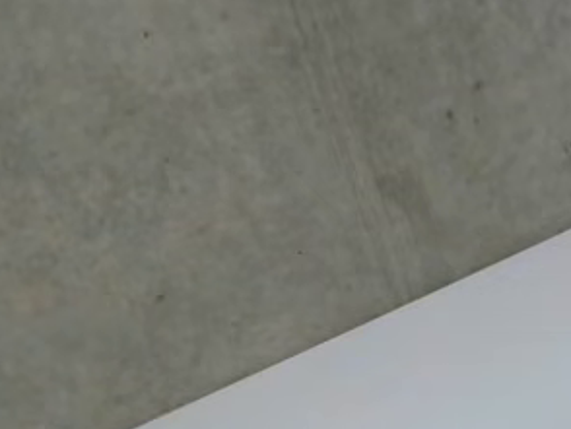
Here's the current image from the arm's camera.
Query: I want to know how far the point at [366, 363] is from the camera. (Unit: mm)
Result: 649 millimetres.
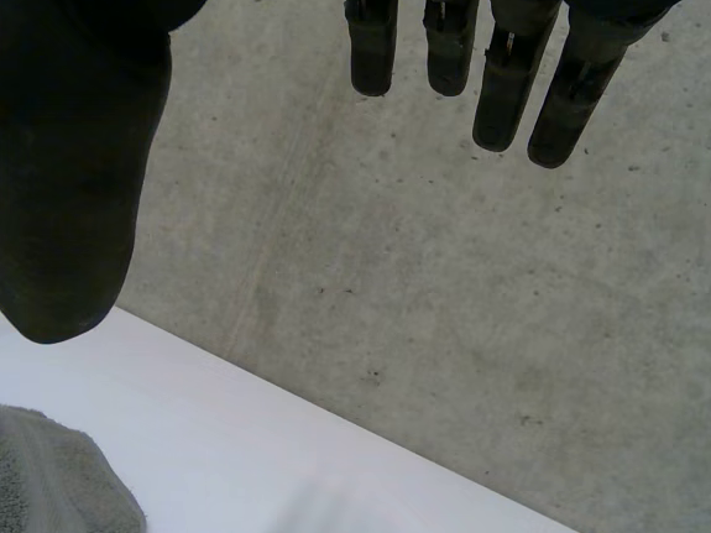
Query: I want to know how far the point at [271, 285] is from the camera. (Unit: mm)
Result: 689 millimetres.
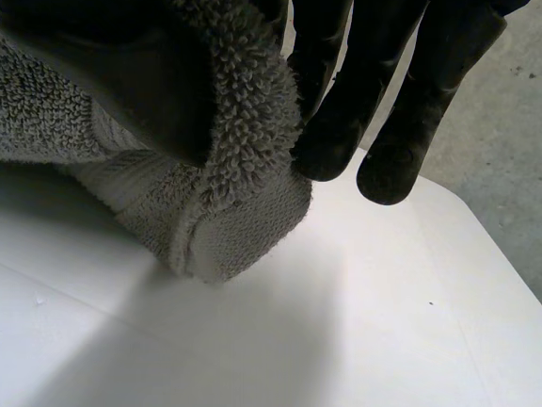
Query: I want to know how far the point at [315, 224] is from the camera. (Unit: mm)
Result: 297 millimetres.
